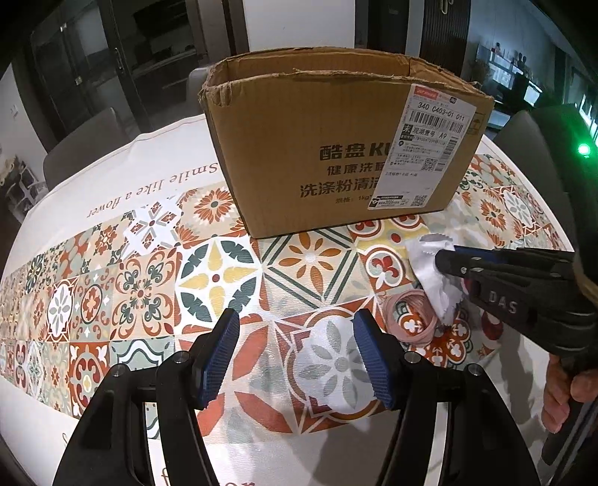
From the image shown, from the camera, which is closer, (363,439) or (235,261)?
(363,439)

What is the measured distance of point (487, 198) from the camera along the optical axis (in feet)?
0.82

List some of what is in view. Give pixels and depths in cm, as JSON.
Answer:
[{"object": "patterned tablecloth", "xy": [209, 277], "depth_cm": 20.7}, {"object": "cardboard box", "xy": [336, 150], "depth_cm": 14.7}]

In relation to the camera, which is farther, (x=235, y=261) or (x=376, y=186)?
(x=235, y=261)

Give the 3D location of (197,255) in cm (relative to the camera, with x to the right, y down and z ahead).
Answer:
(-10.1, 0.1, 22.1)

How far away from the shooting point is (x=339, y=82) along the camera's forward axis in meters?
0.10

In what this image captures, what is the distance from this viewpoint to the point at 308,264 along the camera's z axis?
20.9 cm

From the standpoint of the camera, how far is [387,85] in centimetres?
10.6

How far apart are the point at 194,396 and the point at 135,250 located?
240 mm

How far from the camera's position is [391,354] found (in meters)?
0.08

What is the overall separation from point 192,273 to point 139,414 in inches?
6.65

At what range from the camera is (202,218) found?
9.78 inches

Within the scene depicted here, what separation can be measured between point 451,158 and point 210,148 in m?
0.34

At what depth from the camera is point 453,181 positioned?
190mm

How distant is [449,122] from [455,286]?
134 millimetres

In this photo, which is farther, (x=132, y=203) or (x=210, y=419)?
(x=132, y=203)

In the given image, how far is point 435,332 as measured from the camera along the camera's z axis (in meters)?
0.17

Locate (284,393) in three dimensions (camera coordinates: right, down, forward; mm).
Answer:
(-9, 105, 151)
